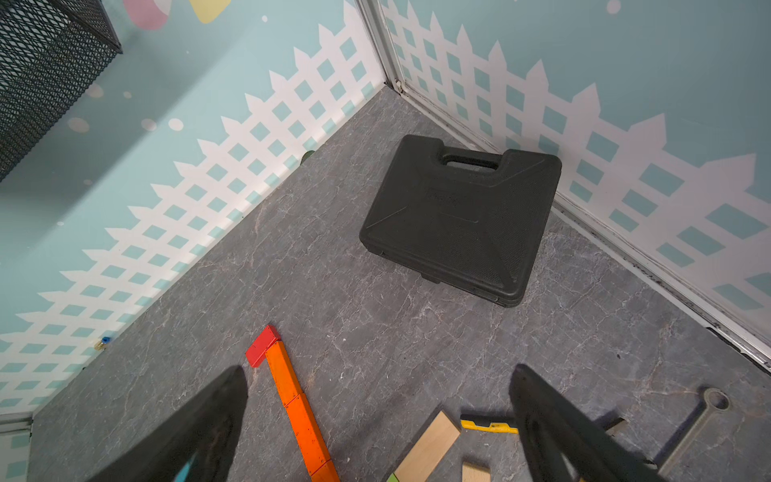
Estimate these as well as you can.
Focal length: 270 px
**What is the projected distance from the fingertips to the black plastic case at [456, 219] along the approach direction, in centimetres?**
Around 27 centimetres.

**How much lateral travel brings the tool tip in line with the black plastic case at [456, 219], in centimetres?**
Right by 10 centimetres.

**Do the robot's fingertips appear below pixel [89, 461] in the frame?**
No.

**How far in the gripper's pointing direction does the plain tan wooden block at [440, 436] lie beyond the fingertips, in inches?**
Around 5 inches.

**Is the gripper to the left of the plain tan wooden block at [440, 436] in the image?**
Yes.

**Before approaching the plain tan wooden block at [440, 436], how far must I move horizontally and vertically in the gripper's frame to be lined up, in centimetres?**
Right by 7 centimetres; down by 26 centimetres.

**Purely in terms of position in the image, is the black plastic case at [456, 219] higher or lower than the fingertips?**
Higher.

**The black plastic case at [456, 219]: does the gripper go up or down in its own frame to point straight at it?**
Down.

